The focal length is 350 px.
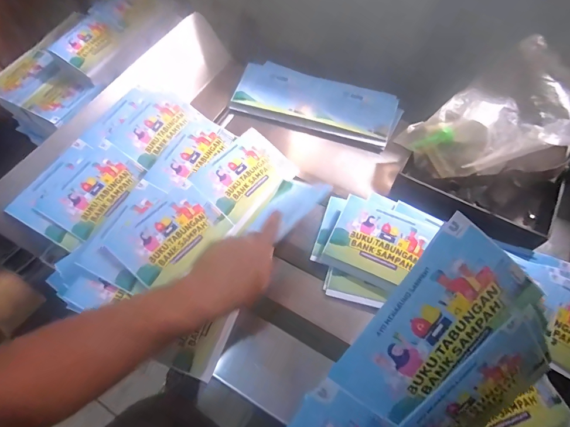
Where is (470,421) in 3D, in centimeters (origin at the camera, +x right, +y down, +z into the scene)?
(15.4, 17.2, 28.9)

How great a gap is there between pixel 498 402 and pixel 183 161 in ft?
1.682

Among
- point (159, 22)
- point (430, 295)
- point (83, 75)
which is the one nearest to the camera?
point (430, 295)

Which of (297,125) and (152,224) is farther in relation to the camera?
(297,125)

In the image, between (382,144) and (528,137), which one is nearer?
(528,137)

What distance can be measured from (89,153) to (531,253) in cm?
71.2

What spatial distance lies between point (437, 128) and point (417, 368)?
0.413 meters

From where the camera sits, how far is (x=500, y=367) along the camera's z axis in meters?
0.265

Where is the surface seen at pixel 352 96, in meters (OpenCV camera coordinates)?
(0.131, -0.228, 0.682)

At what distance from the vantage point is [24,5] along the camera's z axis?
41.78 inches

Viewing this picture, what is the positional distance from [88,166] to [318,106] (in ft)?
1.383

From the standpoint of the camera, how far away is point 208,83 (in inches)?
29.47

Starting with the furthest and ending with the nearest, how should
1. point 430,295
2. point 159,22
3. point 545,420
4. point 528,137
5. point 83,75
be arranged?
point 159,22
point 83,75
point 528,137
point 545,420
point 430,295

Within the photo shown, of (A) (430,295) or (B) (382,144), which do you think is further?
(B) (382,144)

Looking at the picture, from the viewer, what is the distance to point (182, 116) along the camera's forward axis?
2.165 feet

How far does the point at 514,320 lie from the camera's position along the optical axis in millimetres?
251

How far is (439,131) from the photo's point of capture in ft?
1.825

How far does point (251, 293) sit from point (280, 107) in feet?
1.332

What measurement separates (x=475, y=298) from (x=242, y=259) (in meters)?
0.233

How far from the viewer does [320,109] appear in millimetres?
668

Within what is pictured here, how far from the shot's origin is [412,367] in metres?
0.261

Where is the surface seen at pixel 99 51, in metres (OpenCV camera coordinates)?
(-0.436, -0.381, 0.823)

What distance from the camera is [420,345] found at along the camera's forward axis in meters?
0.259
